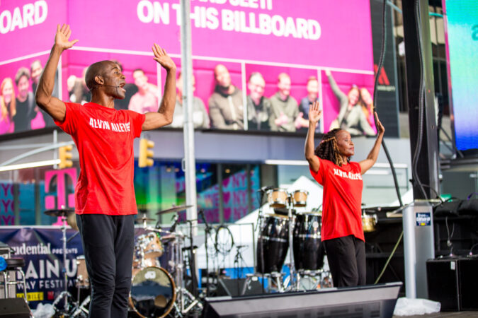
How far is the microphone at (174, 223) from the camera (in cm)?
1010.9
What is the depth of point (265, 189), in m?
10.273
